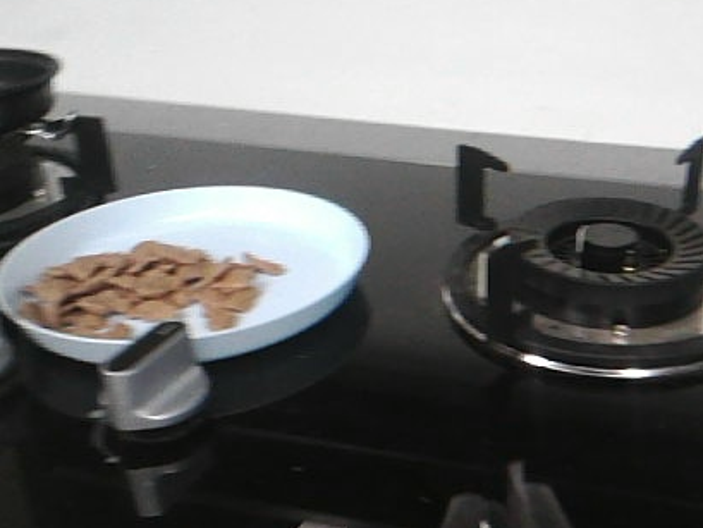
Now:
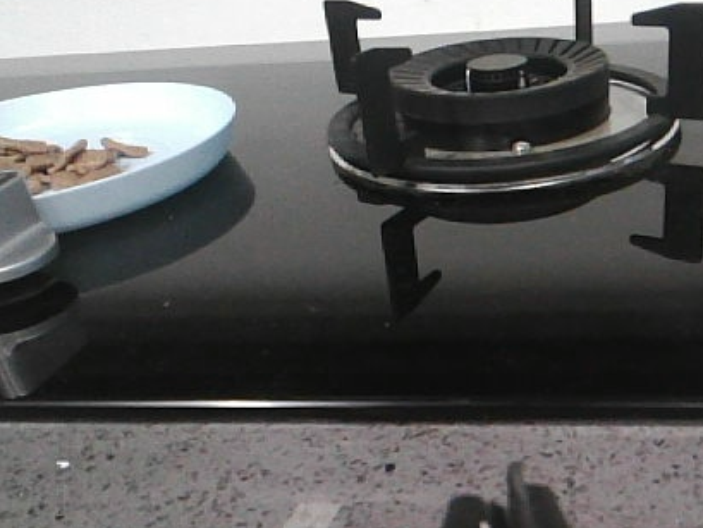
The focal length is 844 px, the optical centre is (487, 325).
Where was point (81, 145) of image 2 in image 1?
[228, 263]
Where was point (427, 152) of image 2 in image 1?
[534, 319]
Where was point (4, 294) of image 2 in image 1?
[158, 434]
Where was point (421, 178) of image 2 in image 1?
[527, 350]
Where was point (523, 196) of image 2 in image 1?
[616, 382]
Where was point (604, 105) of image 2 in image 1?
[702, 287]
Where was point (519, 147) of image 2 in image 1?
[619, 329]
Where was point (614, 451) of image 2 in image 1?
out of view
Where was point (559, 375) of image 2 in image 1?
out of view
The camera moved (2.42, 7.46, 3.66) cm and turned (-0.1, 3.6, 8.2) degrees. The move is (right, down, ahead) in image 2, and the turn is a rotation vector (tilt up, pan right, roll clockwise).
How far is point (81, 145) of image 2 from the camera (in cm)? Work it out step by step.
In image 1: (228, 263)
Lens distortion: small
Corrected for the turn = (228, 263) rotated by (0.1, -3.6, -8.2) degrees = (162, 302)
Parallax in y = 302 − 145 = 157 px
Pixels from centre = 302 − 325 = -23 px
Depth = (focal length × move down − pixels from centre × move ahead) / parallax = (844 × 7.46 − (-23) × 3.66) / 157 = (6296.24 − (-84.18)) / 157 = 6380.42 / 157 = 40.6 cm
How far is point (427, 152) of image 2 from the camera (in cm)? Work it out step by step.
In image 1: (534, 319)
Lens distortion: small
Corrected for the turn = (534, 319) rotated by (0.1, -3.6, -8.2) degrees = (480, 315)
Parallax in y = 315 − 152 = 163 px
Pixels from centre = 315 − 325 = -10 px
Depth = (focal length × move down − pixels from centre × move ahead) / parallax = (844 × 7.46 − (-10) × 3.66) / 163 = (6296.24 − (-36.6)) / 163 = 6332.84 / 163 = 38.9 cm
